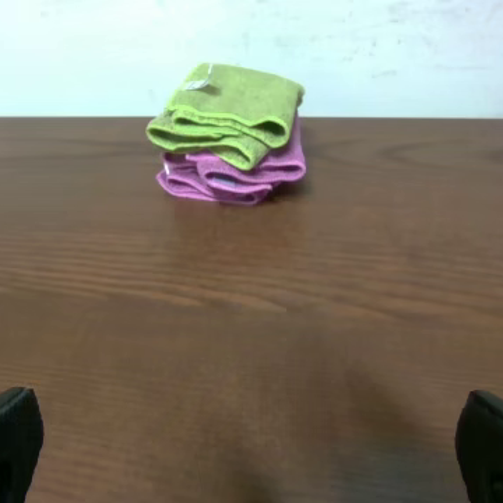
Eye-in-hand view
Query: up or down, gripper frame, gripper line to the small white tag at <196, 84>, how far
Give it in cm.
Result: up: 3 cm
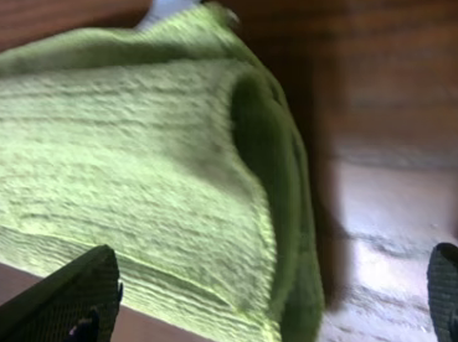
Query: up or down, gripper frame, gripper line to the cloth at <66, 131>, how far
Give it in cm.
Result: up: 1 cm
